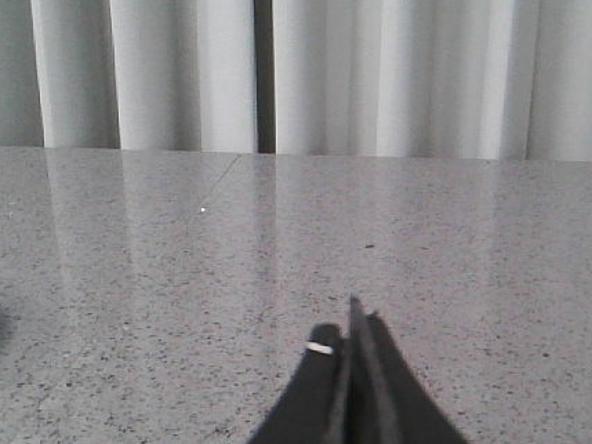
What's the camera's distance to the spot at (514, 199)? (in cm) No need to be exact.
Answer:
59
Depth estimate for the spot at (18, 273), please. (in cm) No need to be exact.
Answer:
45
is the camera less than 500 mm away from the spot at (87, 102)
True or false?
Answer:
false
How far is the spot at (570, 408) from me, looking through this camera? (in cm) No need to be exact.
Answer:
30
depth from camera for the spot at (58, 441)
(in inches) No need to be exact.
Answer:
11
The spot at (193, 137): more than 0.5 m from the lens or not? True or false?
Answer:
true
